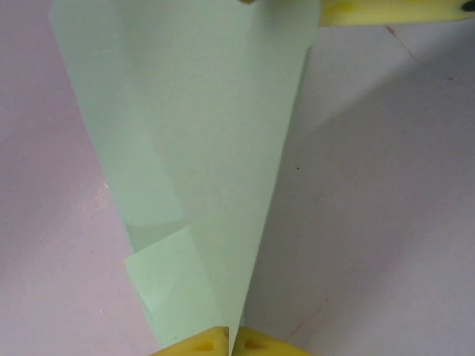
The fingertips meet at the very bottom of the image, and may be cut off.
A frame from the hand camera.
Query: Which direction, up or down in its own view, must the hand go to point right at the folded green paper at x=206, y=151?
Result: Up
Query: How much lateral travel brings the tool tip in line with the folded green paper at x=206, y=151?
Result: Left 0.008 meters
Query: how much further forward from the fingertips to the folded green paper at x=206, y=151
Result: 0.046 meters
